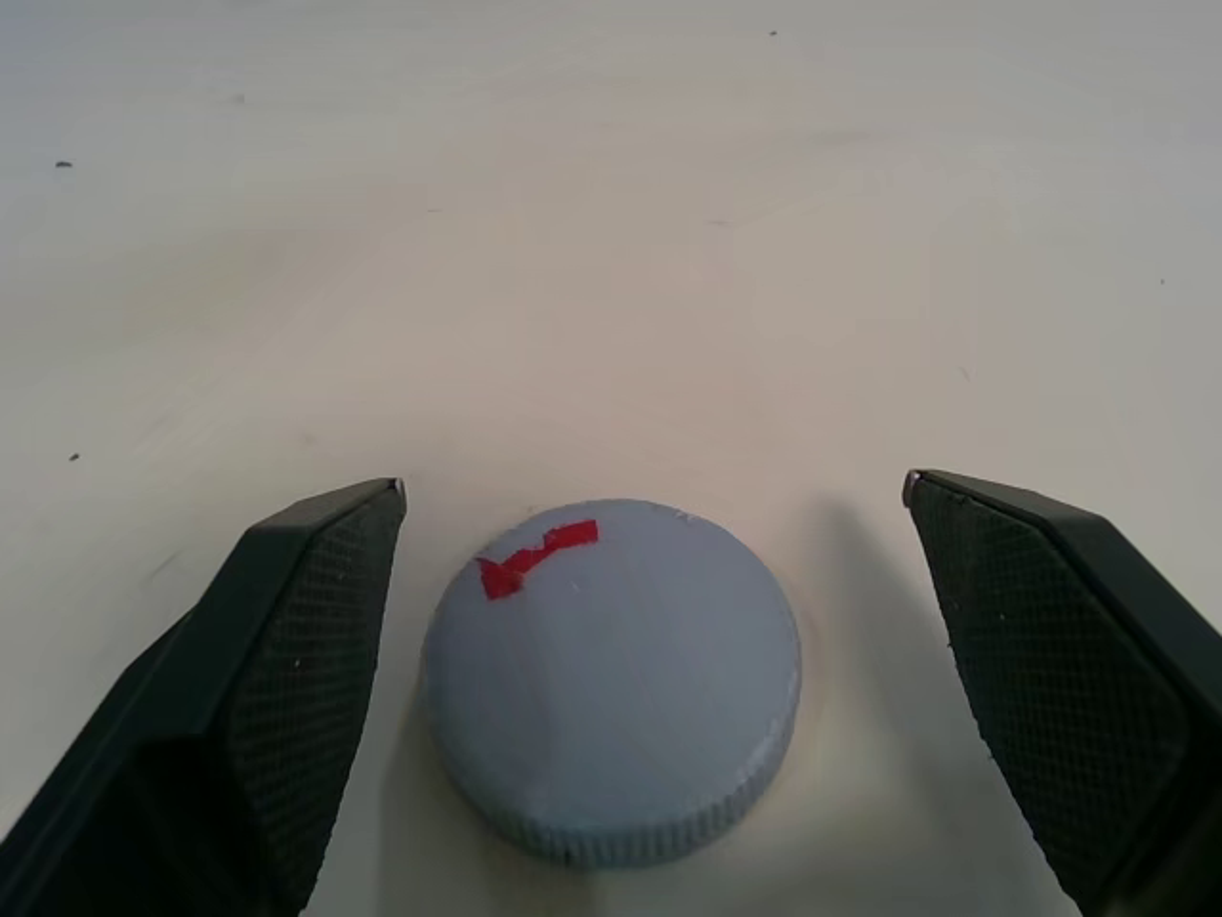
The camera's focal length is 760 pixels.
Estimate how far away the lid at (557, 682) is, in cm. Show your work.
Real size ≈ 4.3 cm
Edge pixels: (422, 682), (800, 682)
Size in pixels = 800 − 422 = 378 px
Distance from the camera = focal length × real size / size in pixels = 760 × 4.3 / 378 = 8.6 cm
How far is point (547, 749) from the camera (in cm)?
7.8
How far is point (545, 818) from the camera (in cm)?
7.4
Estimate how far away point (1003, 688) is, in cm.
7.7
